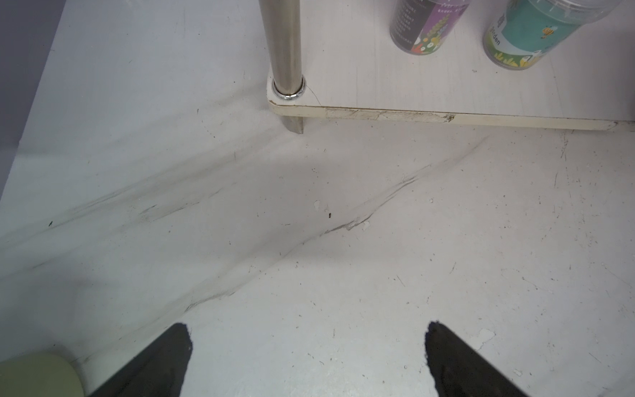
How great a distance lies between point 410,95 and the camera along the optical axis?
22.4 cm

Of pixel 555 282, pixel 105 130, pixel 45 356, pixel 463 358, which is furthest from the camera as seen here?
pixel 105 130

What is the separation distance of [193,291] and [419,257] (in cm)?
22.9

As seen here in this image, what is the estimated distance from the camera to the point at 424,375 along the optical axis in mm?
225

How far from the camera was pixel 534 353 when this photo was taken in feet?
0.765

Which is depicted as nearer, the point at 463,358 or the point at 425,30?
the point at 463,358

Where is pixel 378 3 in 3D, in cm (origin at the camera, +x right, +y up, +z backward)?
(6.2, 18.6, -25.0)

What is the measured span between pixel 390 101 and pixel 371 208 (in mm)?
100

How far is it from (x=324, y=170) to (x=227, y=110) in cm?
13.5

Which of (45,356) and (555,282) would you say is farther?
(555,282)

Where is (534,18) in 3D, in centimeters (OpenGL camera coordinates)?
(16.8, 13.1, -19.5)

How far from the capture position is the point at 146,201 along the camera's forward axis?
0.844ft

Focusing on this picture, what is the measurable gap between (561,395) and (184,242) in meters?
0.381

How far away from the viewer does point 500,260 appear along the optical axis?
0.254 m

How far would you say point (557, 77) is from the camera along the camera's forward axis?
0.235 m

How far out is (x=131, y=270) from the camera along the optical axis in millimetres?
239

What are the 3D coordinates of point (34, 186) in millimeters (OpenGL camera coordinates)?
(-312, 12, -257)

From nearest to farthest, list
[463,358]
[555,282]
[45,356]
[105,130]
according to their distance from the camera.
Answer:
1. [463,358]
2. [45,356]
3. [555,282]
4. [105,130]

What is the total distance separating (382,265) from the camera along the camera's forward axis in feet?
0.815

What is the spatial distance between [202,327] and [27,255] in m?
0.199

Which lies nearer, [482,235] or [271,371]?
[271,371]

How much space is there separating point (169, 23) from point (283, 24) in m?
0.266

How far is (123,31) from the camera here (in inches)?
12.30
